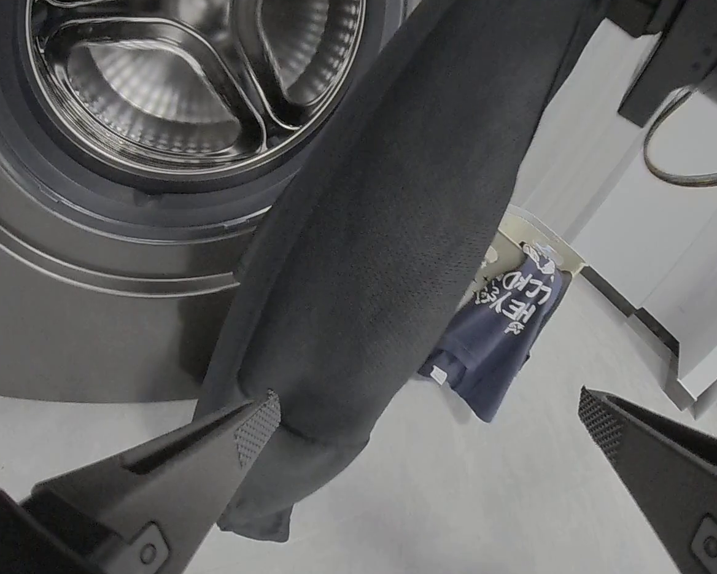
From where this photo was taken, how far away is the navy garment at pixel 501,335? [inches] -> Maybe 22 in.
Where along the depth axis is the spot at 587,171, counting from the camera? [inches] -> The depth is 57 in.
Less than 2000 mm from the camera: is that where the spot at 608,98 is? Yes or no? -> Yes
